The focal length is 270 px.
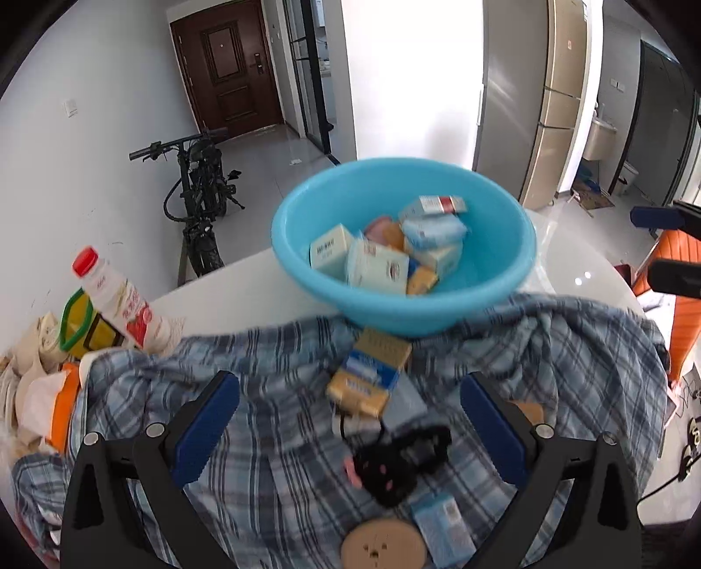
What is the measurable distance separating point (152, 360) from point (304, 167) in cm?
236.0

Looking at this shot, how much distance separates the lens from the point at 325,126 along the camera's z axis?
2116 millimetres

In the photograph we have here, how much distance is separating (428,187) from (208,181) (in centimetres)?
151.3

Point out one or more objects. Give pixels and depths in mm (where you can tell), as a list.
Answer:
- blue basin (306,271): 231 mm
- tall fridge (552,100)
- yellow-blue box (368,372): 251 mm
- plaid shirt (271,437): 252 mm

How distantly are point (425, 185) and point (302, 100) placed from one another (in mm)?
2891

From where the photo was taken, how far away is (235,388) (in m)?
0.10

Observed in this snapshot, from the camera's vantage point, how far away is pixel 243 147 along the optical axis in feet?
9.42

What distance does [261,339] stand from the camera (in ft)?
1.08

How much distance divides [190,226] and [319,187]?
3.508 feet

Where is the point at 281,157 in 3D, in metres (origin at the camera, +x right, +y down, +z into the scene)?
(-0.714, -1.435, 2.475)

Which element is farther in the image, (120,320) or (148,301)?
(148,301)

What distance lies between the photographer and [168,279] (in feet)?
4.16

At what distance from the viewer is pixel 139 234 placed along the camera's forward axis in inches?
40.81

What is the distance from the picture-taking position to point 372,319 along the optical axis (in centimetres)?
27.2

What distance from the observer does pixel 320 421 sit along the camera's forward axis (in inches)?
10.44

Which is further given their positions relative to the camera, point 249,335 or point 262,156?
point 262,156

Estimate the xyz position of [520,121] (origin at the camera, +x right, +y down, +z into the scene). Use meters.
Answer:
(1.037, -1.061, 1.131)

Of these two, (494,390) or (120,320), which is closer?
(494,390)
